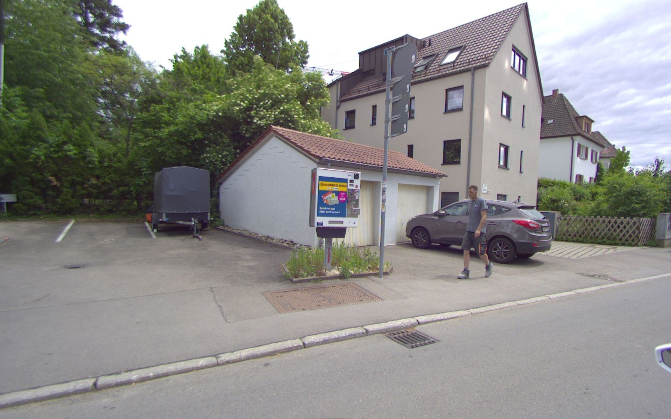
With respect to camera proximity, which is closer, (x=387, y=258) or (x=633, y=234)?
(x=387, y=258)

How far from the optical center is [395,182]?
12.0 m

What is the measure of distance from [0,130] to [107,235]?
20.0 feet

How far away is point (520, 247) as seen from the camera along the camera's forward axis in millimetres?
9084

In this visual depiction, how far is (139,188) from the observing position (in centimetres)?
1367

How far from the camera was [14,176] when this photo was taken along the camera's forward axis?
39.0 feet

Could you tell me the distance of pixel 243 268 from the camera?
6650 millimetres

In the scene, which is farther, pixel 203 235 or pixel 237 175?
pixel 237 175

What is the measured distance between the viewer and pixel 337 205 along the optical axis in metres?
6.35

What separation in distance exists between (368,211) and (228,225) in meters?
5.24

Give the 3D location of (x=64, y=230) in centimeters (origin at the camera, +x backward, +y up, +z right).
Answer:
(-1056, -54, -839)

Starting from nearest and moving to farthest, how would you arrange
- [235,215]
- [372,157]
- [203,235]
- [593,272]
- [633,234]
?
[593,272]
[203,235]
[372,157]
[235,215]
[633,234]

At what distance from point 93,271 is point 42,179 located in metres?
9.09

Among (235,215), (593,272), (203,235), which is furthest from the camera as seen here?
(235,215)

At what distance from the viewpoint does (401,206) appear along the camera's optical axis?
12.7 metres

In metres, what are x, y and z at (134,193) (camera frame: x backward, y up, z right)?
(-14.40, 0.75, -8.54)

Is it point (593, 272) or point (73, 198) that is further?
point (73, 198)

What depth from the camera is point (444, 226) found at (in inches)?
420

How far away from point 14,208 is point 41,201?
2.87 feet

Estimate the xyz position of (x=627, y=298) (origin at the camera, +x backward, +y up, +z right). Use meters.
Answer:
(-6.21, -1.50, 5.23)

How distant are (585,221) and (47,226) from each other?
20.4m

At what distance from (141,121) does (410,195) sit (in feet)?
37.6

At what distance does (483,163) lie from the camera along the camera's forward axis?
59.4 feet
